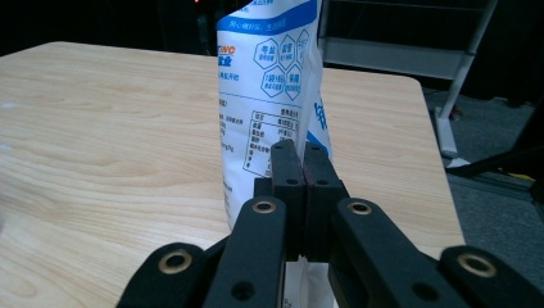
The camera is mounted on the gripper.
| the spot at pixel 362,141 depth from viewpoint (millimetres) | 315 |
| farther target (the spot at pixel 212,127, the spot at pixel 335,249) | spot at pixel 212,127 |
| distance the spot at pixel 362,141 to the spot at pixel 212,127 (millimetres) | 178 |
